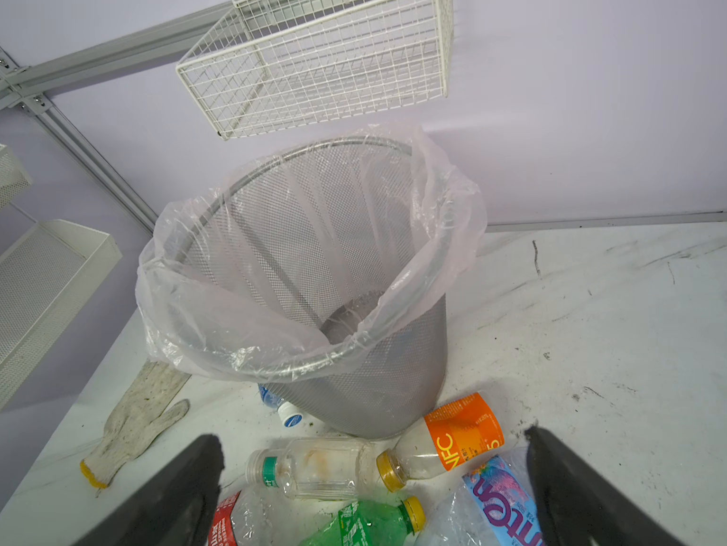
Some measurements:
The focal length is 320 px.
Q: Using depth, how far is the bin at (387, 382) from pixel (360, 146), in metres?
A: 0.236
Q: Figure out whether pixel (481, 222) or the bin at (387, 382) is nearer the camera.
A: pixel (481, 222)
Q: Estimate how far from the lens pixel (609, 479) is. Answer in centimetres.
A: 34.5
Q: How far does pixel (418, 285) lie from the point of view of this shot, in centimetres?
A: 21.7
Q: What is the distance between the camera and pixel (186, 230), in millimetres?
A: 320
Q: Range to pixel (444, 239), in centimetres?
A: 22.9
